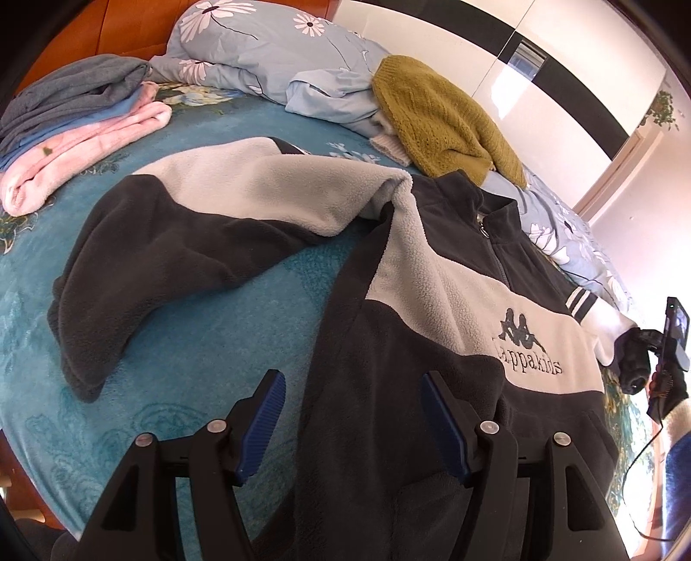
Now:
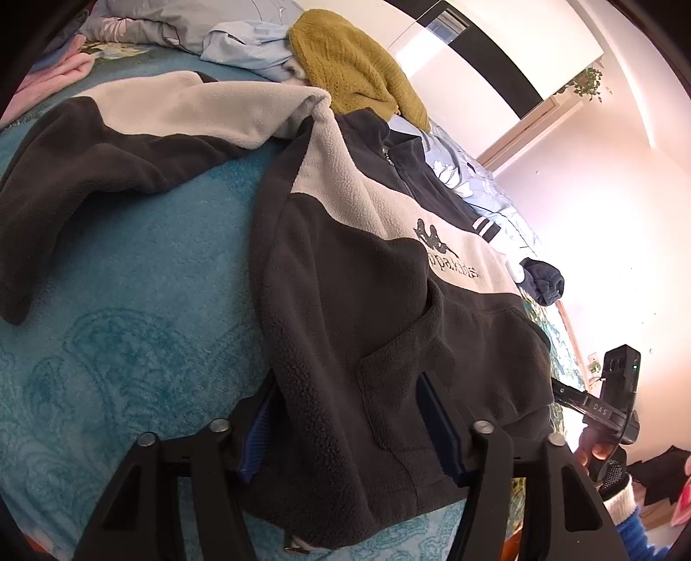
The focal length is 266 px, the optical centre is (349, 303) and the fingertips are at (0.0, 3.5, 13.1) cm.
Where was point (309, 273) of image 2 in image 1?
[364, 404]
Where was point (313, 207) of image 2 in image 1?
[385, 319]
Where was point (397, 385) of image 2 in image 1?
[433, 512]
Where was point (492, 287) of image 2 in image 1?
[574, 385]
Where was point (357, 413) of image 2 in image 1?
[383, 531]
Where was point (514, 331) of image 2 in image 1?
[584, 441]
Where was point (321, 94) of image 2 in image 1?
[401, 176]
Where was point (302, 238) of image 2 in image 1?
[366, 361]
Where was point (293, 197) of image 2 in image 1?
[364, 307]
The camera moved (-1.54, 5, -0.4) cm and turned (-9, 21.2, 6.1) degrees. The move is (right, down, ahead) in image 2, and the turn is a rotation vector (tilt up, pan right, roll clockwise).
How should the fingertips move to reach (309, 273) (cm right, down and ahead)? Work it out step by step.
In image 1: (364, 404)
Lens distortion: small
Without the rotation = (364, 404) rotated by (9, -21.2, -6.1) degrees = (273, 364)
Parallax in y = 364 − 273 = 91 px
Pixels from centre = 364 − 303 = 61 px
Depth = (focal length × move down − pixels from centre × move ahead) ÷ parallax = (266 × 5 − 61 × (-0.4)) ÷ 91 = (1330 − (-24.4)) ÷ 91 = 1354.4 ÷ 91 = 14.9 cm
Right of the camera = (x − centre x) × depth ÷ focal length = (309 − 349) × 14.9 ÷ 266 = -2.2 cm
Down from the camera = (y − centre y) × depth ÷ focal length = (273 − 303) × 14.9 ÷ 266 = -1.7 cm
From the fingertips = (right, down, depth) − fingertips = (-2.2, -1.7, 14.9) − (0.0, 3.5, 13.1) = (-2.2, -5.2, 1.8) cm
Between the fingers? no
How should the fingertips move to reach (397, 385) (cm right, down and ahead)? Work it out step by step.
In image 1: (433, 512)
Lens distortion: too large to triangulate
Estimated depth ≈ 14.3 cm
Right of the camera ≈ 2.7 cm
Down from the camera ≈ 4.6 cm
From the fingertips = (right, down, depth) − fingertips = (2.7, 4.6, 14.3) − (0.0, 3.5, 13.1) = (2.7, 1.1, 1.2) cm
Between the fingers? maybe
